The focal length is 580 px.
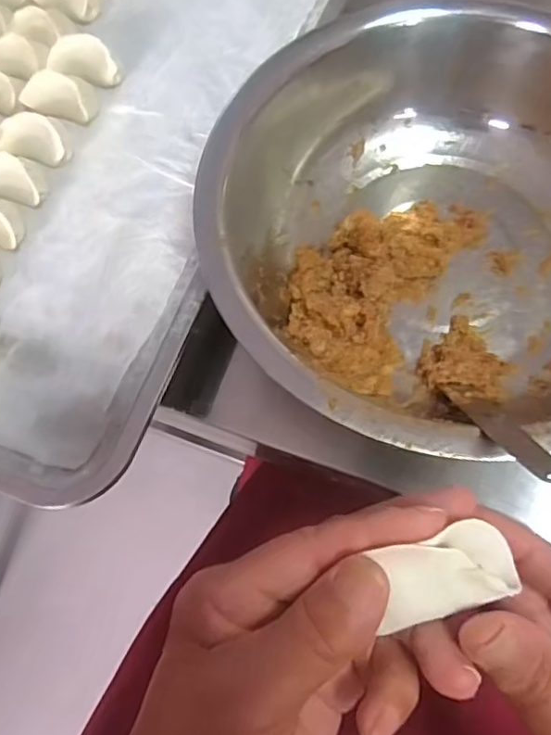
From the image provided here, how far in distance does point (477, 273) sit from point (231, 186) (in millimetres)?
171

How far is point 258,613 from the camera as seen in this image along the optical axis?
0.202 meters

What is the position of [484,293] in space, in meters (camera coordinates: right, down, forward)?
(0.135, -0.048, 0.365)

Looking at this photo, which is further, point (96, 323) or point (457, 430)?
point (96, 323)

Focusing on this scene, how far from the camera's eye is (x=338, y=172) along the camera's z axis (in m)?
0.397

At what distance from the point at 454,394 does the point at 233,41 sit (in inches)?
13.21

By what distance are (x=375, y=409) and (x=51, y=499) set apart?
17.1cm

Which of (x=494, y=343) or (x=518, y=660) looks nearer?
(x=518, y=660)

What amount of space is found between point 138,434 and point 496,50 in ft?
0.932

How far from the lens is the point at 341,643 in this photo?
0.605ft

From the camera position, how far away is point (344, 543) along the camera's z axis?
0.201 m

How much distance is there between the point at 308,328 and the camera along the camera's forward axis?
334 mm

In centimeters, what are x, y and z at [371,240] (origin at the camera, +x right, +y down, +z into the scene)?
(6.0, -7.9, 35.1)

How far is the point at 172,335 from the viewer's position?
32.8cm

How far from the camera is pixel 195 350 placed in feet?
1.418

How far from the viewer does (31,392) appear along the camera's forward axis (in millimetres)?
374

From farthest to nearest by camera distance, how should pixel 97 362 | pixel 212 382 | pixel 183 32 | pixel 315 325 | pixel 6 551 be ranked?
pixel 6 551
pixel 183 32
pixel 212 382
pixel 97 362
pixel 315 325

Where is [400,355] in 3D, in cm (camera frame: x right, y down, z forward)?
(7.8, -0.8, 35.7)

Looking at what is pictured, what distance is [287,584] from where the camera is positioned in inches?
8.01

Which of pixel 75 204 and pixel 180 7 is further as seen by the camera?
pixel 180 7

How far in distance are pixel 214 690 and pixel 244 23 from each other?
1.518 feet

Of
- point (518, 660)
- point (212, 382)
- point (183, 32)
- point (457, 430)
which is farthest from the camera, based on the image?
point (183, 32)

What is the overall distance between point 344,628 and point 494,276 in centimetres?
26.4
